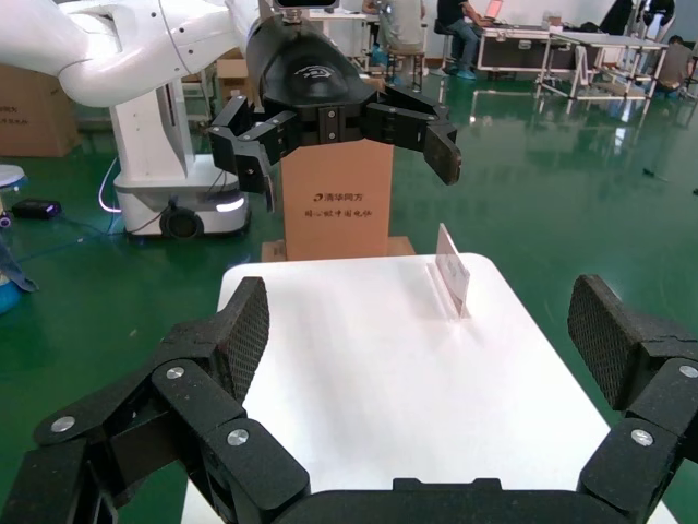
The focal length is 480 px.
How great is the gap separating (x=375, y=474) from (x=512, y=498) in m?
0.58

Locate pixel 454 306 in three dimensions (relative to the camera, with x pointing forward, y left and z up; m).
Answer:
(0.863, -0.195, -0.081)

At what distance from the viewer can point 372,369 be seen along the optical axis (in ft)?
2.47

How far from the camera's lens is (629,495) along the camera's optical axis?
0.07m

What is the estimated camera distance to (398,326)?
829mm

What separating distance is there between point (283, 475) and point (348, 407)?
2.111ft

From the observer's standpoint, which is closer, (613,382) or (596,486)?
(596,486)

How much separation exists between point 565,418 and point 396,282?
410 millimetres

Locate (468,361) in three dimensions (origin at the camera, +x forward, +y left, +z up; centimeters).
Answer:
(74.8, -19.2, -16.0)

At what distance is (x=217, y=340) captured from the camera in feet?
0.38

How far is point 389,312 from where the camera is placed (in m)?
0.86

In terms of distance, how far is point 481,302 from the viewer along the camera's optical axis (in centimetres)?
86.8

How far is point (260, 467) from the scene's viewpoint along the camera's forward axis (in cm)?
7.8

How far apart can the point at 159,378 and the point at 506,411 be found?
25.68 inches

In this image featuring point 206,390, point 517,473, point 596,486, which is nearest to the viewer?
point 596,486

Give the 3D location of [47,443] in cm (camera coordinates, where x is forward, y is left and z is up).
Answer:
(8.7, 5.2, -3.2)

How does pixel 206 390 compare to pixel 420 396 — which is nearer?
pixel 206 390

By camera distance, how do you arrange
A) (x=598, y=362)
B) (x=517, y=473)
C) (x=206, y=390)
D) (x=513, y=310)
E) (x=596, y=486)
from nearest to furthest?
1. (x=596, y=486)
2. (x=206, y=390)
3. (x=598, y=362)
4. (x=517, y=473)
5. (x=513, y=310)

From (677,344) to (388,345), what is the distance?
2.293 feet

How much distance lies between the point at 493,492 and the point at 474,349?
0.73m

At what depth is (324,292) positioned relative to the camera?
0.93 meters

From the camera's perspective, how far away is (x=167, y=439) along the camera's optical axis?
0.334ft

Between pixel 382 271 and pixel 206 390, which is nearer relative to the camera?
pixel 206 390
